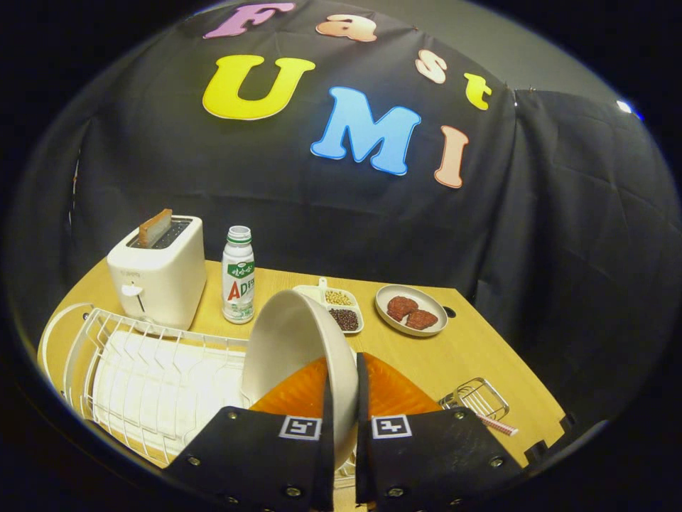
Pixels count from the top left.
> Work out whether the white toaster seen at (159, 277) or the spot at pixel (305, 409) is the more distant one.
The white toaster seen at (159, 277).
> How far is the white plate seen at (290, 341) from where the picture was taken? Report lengths in cm.
19.6 cm.
> Measure how far the white toaster seen at (159, 277) and the spot at pixel (305, 409) are from each other. Report lengths in cm.
28.9 cm.
> depth check: the spot at pixel (304, 260) vs the small milk bottle seen at (238, 284), which is farther
The spot at pixel (304, 260).
> Where along the depth axis is the spot at pixel (518, 281), counting from the camera? Report lengths in cm.
84.7 cm.
> I want to know how far the spot at pixel (249, 321) is from the camera. Report lengths in cm.
39.4 cm.
